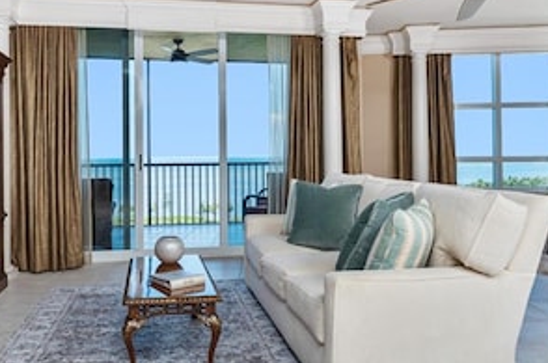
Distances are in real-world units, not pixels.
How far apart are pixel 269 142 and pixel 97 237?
195cm

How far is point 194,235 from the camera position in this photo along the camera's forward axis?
5.93 meters

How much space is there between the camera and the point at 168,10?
15.2 ft

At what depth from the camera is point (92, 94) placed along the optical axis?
470 centimetres

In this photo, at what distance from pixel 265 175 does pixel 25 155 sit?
2.39m

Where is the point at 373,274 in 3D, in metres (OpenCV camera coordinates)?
(0.38, 0.36, 2.12)

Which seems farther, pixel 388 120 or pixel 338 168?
pixel 388 120

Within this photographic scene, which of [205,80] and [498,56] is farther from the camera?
[498,56]

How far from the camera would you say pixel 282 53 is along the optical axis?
16.9 ft

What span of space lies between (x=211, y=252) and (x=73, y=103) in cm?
200

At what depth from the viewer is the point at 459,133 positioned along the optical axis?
642cm

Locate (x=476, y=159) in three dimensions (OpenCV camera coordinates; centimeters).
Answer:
(238, -30, 646)

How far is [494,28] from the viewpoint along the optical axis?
613 centimetres

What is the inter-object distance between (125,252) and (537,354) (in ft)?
11.4

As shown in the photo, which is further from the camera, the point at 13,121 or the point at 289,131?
the point at 289,131

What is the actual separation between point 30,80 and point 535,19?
528 centimetres

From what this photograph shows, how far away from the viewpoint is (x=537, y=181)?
6.53m

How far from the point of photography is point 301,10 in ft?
16.4

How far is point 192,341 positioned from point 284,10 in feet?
11.0

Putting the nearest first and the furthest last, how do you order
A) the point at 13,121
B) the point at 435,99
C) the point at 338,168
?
the point at 13,121
the point at 338,168
the point at 435,99

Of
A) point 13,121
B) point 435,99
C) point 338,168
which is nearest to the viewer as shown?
point 13,121

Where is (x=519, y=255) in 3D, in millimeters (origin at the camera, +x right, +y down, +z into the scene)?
(984, 295, 2251)

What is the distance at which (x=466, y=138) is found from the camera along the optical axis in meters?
6.44
